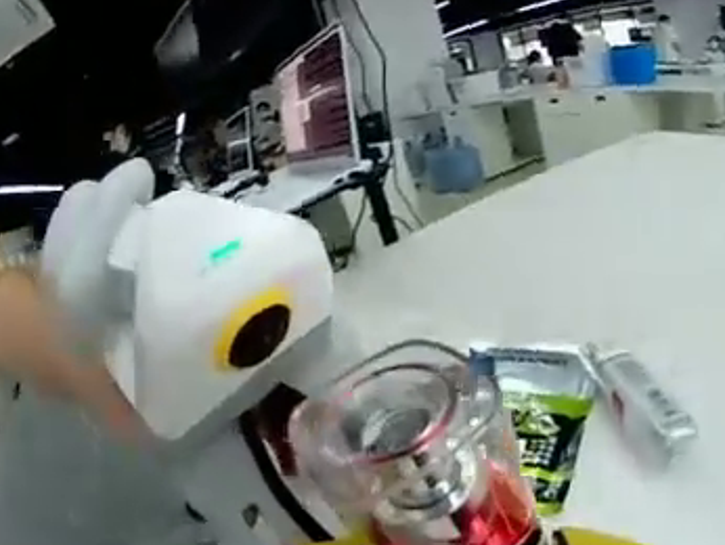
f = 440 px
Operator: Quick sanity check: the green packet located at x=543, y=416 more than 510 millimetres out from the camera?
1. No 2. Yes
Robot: 1
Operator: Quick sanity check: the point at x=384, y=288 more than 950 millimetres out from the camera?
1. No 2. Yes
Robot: 1
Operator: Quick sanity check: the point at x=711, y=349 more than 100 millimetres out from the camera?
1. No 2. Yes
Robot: 2
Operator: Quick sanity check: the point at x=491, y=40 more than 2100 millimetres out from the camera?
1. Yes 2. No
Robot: 1
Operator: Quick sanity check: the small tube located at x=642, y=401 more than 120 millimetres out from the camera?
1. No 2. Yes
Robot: 2
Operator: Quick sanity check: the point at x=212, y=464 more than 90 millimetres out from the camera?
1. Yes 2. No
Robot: 1
